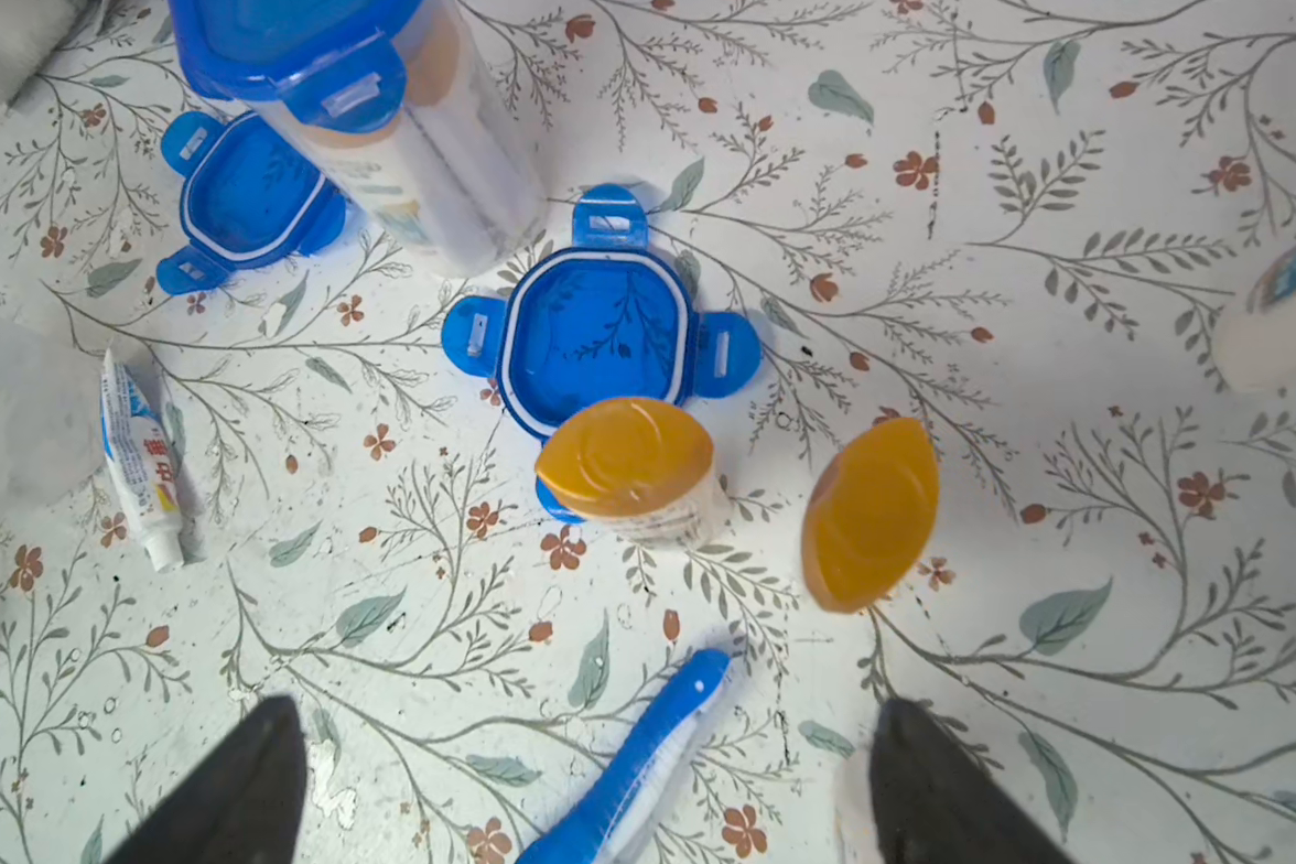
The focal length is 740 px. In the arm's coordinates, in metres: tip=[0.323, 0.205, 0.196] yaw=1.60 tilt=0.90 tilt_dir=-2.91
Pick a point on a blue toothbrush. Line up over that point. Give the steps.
Blue toothbrush: at (627, 788)
Going straight down, the gripper lands at: (712, 699)
Offset right in the image ≈ -0.029 m
Offset up in the image ≈ -0.025 m
Image right, in the arm's axes = (cos(yaw), sin(yaw)) = (cos(1.60), sin(1.60)) = (-0.029, 1.000)
Image up, in the arm's axes = (-sin(yaw), cos(yaw)) = (-1.000, -0.029)
Move = offset right * image right + offset up * image up = -0.029 * (-0.029, 1.000) + (-0.025) * (-1.000, -0.029) = (0.026, -0.028) m
Goal = tip + move = (0.323, 0.205) + (0.026, -0.028) = (0.349, 0.177) m
Distance to move = sqrt(0.026^2 + (-0.028)^2) = 0.038 m
Lined up before the move (within 0.02 m)? 0.038 >= 0.02, so no
